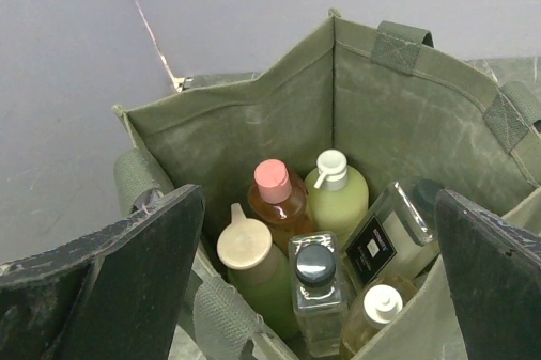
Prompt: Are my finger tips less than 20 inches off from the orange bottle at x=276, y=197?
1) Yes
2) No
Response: 1) Yes

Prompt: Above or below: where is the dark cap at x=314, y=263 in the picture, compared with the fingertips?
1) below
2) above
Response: 1) below

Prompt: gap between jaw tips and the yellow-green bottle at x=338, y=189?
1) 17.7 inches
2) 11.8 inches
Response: 2) 11.8 inches

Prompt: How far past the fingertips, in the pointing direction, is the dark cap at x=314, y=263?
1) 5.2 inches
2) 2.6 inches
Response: 2) 2.6 inches

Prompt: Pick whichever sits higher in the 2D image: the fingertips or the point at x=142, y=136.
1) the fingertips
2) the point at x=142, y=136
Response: 2) the point at x=142, y=136

